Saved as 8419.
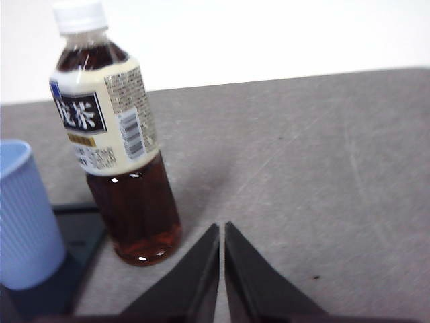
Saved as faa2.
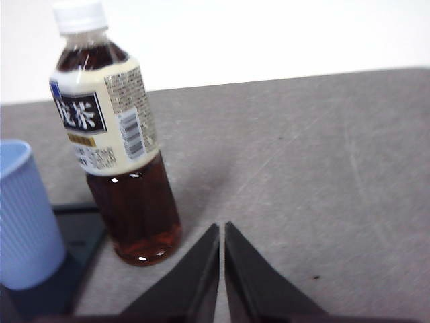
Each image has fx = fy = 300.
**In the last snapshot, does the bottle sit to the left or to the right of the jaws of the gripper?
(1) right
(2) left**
2

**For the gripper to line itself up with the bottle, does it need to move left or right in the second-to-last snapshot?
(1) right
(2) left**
2

